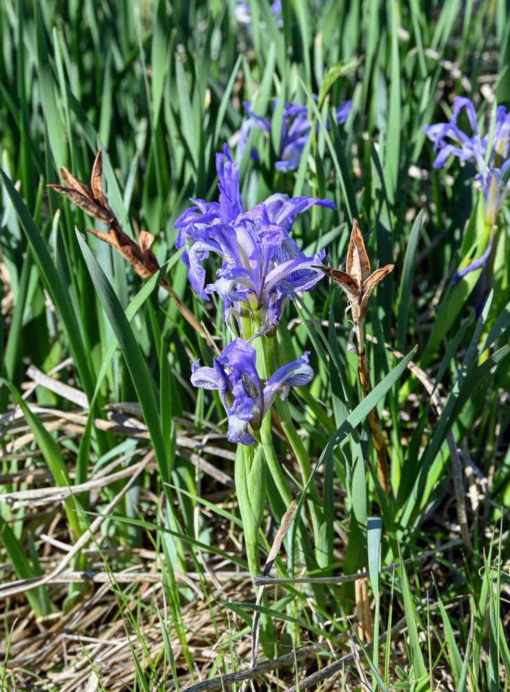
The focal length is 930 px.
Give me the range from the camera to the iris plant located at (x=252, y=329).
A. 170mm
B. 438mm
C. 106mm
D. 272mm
B
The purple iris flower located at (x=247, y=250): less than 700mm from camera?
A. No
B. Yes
B
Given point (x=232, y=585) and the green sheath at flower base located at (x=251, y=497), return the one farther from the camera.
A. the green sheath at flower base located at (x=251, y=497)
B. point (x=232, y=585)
B
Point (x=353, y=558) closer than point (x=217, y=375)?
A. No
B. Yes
A
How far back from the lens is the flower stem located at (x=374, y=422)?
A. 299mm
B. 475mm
B
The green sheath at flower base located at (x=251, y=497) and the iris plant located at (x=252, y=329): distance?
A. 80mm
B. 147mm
A
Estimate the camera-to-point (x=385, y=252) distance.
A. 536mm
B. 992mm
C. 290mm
A
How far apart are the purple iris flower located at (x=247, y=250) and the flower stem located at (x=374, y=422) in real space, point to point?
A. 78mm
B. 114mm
B
